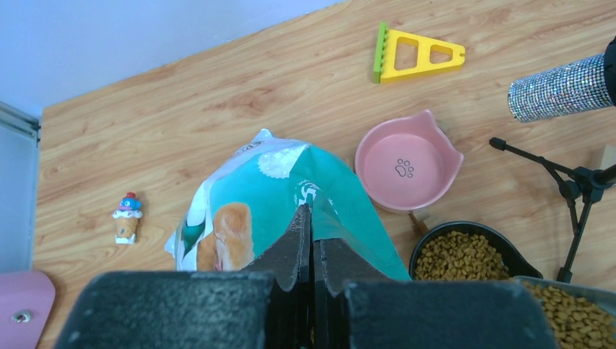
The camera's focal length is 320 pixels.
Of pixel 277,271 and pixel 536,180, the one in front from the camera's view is pixel 277,271.
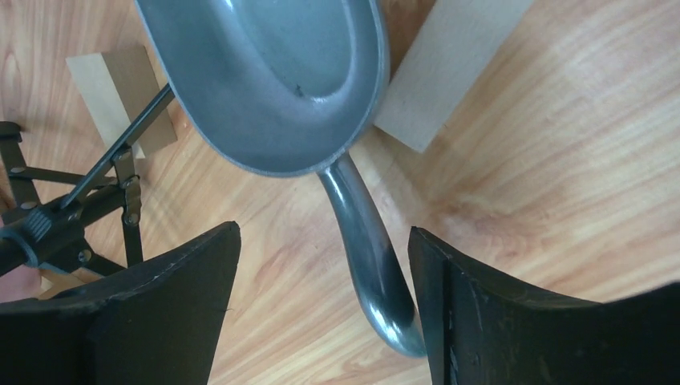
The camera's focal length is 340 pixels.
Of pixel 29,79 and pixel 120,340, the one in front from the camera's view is pixel 120,340.
